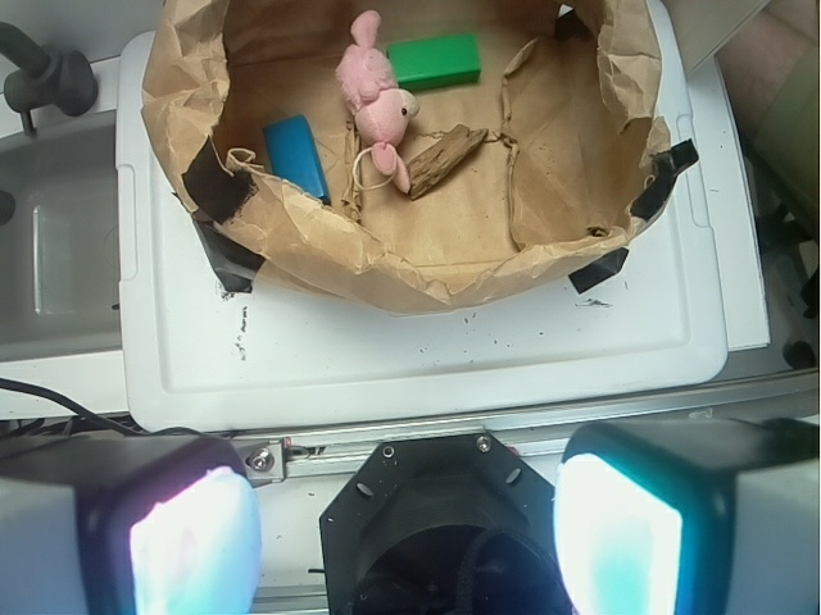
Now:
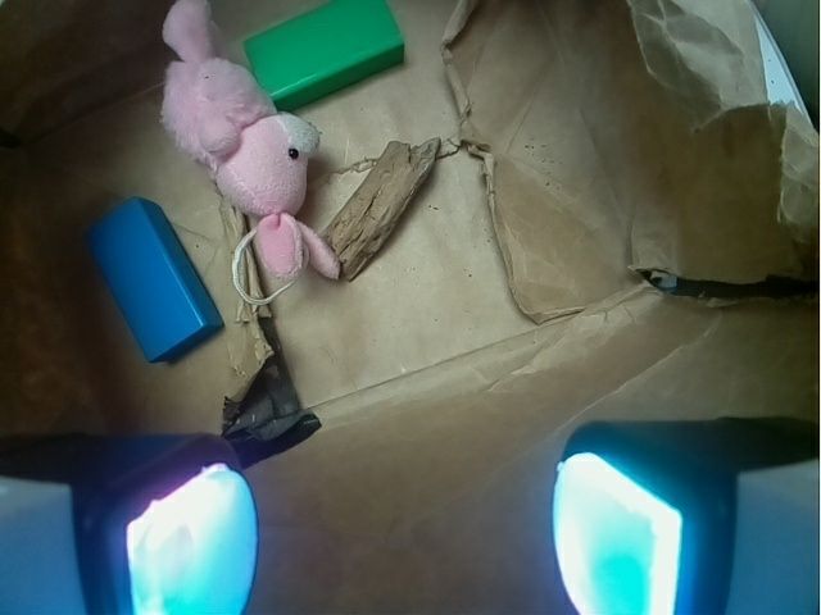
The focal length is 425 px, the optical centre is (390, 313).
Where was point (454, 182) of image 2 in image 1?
[490, 158]
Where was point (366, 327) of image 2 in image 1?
[415, 230]
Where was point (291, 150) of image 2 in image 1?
[403, 109]
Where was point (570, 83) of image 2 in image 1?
[575, 117]
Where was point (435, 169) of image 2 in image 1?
[481, 147]
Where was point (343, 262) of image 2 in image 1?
[412, 184]
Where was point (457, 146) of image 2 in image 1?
[497, 137]
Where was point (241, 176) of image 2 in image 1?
[374, 114]
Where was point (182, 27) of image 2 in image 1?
[363, 27]
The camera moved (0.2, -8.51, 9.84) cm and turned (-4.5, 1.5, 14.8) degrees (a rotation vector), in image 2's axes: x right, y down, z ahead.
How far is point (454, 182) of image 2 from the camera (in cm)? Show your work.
Match in image 1: (490, 158)
Lens distortion: small
With the camera's turn undone = (490, 158) rotated by (4.5, -1.5, -14.8) degrees = (433, 100)
Parallax in y = 100 - 182 = -82 px
Pixels from centre = 100 - 313 = -213 px
Depth = (focal length * move down - pixels from centre * move ahead) / parallax = (425 * (-8.51) - (-213) * 9.84) / (-82) = (-3616.75 - (-2095.92)) / (-82) = -1520.83 / (-82) = 18.5 cm
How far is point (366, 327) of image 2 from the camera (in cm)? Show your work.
Match in image 1: (415, 230)
Lens distortion: small
With the camera's turn undone = (415, 230) rotated by (4.5, -1.5, -14.8) degrees = (378, 193)
Parallax in y = 193 - 327 = -134 px
Pixels from centre = 193 - 313 = -120 px
Depth = (focal length * move down - pixels from centre * move ahead) / parallax = (425 * (-8.51) - (-120) * 9.84) / (-134) = (-3616.75 - (-1180.8)) / (-134) = -2435.95 / (-134) = 18.2 cm
